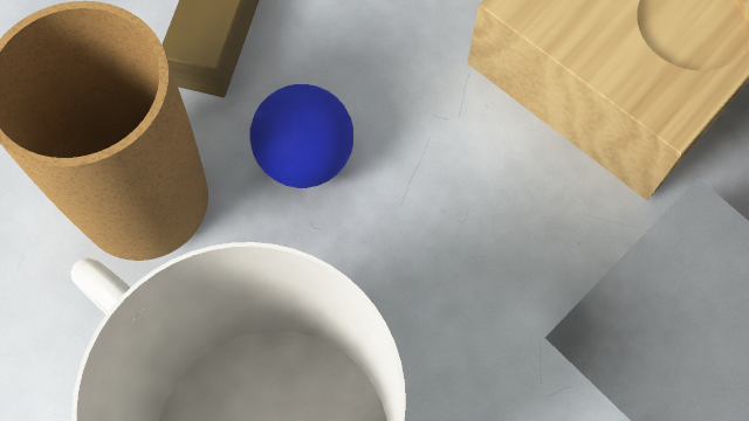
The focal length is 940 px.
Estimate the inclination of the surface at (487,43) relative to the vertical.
0°

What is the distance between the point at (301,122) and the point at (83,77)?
8.3 cm

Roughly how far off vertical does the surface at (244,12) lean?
1°

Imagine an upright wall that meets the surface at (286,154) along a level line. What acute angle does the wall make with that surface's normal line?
49°

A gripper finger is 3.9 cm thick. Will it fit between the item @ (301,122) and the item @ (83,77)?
no

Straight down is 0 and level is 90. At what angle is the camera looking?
21°

